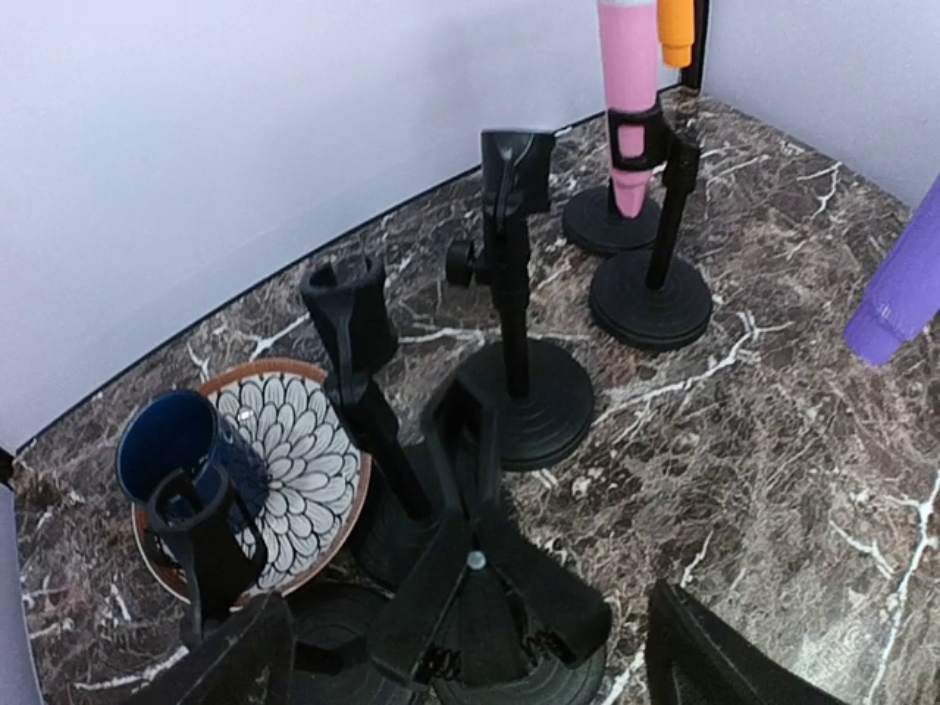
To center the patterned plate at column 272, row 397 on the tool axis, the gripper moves 6.2in to the left and 4.3in down.
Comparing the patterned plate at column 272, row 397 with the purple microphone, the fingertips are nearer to the purple microphone.
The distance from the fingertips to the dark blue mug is 12.5in.
